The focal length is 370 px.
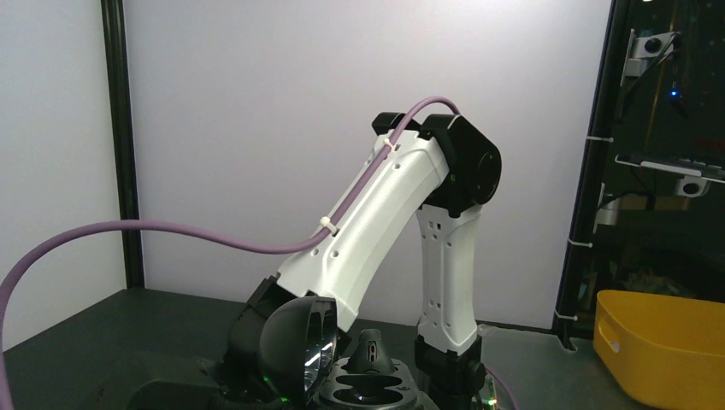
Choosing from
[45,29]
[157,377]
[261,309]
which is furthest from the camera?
[45,29]

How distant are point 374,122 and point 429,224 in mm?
126

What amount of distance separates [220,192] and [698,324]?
1.010 m

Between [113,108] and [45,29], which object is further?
[113,108]

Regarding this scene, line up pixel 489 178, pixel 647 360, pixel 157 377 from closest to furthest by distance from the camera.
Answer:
pixel 157 377
pixel 489 178
pixel 647 360

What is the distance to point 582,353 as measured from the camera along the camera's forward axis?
723 mm

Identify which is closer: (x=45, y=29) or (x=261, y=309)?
(x=261, y=309)

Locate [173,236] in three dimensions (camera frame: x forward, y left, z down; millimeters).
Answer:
(899, 466, 69)

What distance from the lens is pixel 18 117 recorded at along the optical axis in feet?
2.117

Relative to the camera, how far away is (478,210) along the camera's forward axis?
0.397 metres

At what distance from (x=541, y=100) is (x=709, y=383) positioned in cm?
52.0

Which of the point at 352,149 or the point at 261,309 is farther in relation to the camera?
the point at 352,149

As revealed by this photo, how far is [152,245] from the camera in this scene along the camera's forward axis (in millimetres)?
916

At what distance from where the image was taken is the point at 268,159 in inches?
31.97

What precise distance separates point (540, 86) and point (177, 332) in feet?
2.775

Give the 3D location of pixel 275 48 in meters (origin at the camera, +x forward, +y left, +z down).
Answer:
(0.759, 0.184, -0.327)

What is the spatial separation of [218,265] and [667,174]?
0.977m

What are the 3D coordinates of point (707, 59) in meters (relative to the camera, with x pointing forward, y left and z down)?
(0.630, -0.584, -0.254)

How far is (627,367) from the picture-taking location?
598mm

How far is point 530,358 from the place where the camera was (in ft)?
2.301

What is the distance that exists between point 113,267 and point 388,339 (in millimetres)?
670

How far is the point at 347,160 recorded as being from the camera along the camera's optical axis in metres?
0.784

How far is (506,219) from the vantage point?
762mm
